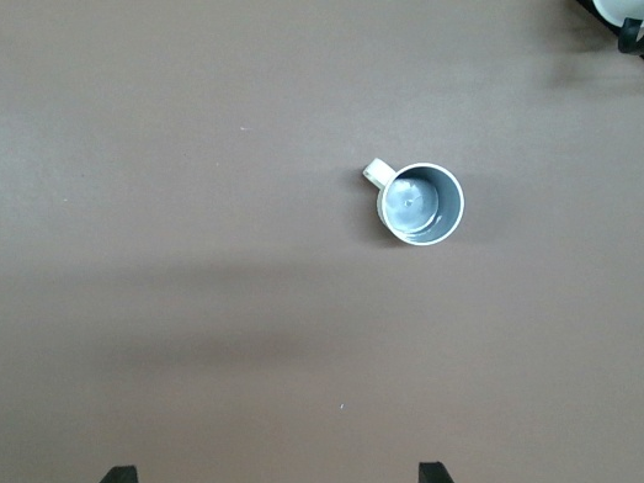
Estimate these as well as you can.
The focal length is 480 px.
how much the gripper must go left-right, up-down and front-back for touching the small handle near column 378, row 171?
The gripper-frame move from the fingertips to the small handle near column 378, row 171 is 90 millimeters right, 158 millimeters up and 400 millimeters forward.
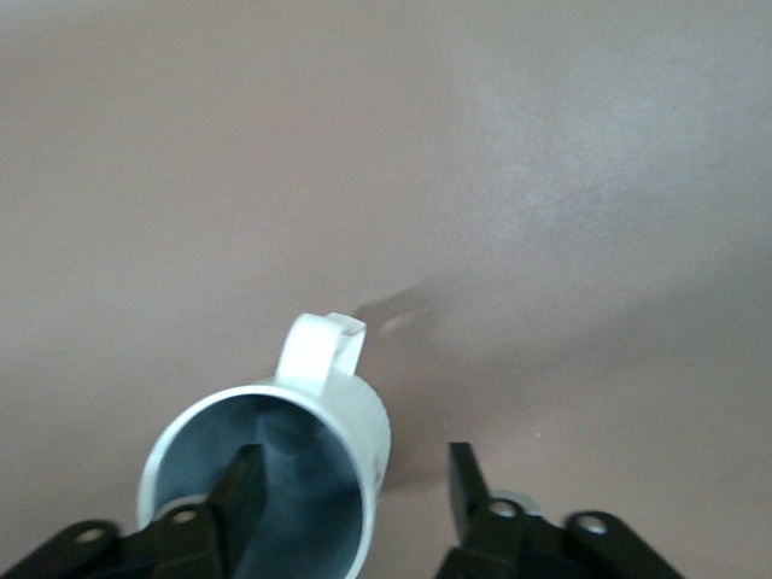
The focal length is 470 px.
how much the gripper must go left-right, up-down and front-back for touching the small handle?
The gripper-frame move from the fingertips to the small handle is 13 millimeters left, 40 millimeters up and 9 millimeters forward.
